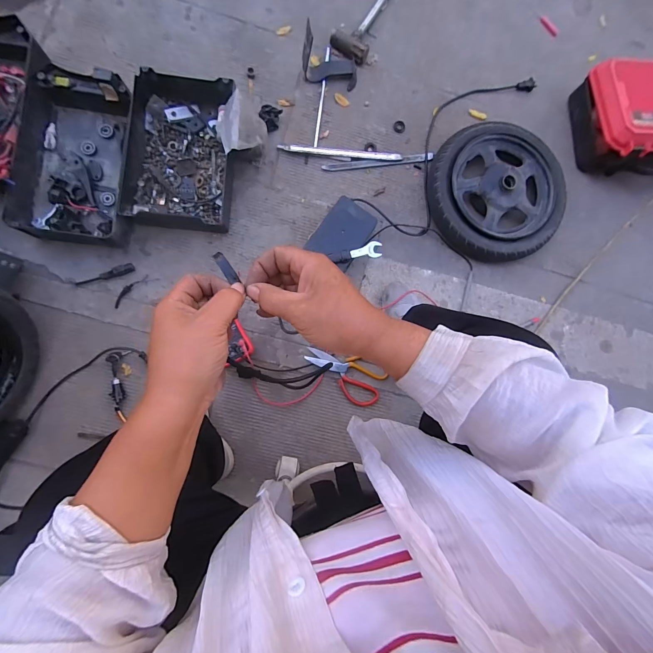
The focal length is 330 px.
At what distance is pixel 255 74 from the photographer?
830 mm

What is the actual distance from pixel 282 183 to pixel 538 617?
33.35 inches

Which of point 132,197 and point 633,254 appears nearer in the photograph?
point 132,197

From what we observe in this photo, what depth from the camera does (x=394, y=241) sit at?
0.834 meters

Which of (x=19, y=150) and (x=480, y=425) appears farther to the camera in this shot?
(x=19, y=150)

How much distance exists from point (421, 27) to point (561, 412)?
3.588 ft

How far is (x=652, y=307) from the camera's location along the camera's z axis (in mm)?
914

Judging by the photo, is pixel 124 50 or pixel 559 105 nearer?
pixel 124 50

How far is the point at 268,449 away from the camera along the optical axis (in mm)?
763

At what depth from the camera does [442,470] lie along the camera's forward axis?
0.984ft

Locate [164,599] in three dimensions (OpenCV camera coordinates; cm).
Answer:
(-11.9, 20.0, 24.2)

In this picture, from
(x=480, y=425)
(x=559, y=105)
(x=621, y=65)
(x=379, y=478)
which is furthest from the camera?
(x=559, y=105)

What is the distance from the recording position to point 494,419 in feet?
0.876

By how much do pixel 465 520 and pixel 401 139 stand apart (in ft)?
2.915

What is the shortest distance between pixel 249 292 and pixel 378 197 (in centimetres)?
65.7

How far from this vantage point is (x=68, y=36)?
0.803 metres

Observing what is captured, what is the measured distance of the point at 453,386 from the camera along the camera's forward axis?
26.6cm

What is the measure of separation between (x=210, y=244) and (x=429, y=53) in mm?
786

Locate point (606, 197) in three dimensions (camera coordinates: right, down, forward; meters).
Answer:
(0.751, -0.347, 0.885)

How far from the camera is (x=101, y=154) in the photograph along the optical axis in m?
0.775

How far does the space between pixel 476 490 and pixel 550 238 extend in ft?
2.675

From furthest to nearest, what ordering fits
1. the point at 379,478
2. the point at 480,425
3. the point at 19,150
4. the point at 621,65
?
the point at 621,65
the point at 19,150
the point at 379,478
the point at 480,425

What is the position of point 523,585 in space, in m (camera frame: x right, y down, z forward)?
(0.110, 0.145, 0.184)
